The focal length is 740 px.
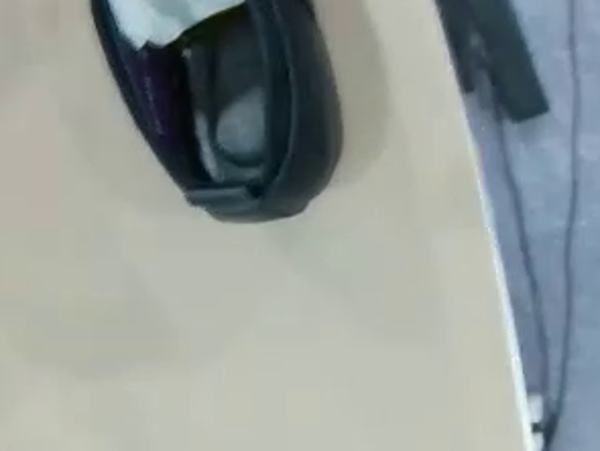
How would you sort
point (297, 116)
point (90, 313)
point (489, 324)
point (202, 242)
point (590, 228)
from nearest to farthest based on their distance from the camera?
point (297, 116) < point (489, 324) < point (202, 242) < point (90, 313) < point (590, 228)

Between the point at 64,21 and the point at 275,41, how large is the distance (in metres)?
0.155

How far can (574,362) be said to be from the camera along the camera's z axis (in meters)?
1.241

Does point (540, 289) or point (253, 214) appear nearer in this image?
point (253, 214)

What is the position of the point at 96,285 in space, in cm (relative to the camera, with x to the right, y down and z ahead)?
(-11.2, 3.3, 39.8)

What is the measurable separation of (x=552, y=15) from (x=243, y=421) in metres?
0.973

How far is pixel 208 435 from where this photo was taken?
402mm

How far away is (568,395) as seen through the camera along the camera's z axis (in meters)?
1.254

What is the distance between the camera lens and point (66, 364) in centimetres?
41.7

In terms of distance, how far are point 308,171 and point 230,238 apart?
10.1cm

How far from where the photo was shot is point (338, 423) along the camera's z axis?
0.380 meters

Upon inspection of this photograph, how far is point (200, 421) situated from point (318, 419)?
69 millimetres

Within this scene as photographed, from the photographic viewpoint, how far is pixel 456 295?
34.8 cm

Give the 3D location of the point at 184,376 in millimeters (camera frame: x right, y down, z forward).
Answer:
(-63, 83, 397)

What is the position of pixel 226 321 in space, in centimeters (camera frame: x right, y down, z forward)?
(-3.8, 5.0, 38.2)

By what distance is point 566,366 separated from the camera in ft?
4.087

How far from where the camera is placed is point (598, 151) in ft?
3.801

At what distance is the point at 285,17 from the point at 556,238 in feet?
3.413

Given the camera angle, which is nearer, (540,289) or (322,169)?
(322,169)

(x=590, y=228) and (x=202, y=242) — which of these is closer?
(x=202, y=242)

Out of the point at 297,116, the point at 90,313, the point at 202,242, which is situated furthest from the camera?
the point at 90,313

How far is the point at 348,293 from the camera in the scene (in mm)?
361

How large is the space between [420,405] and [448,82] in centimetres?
16.0
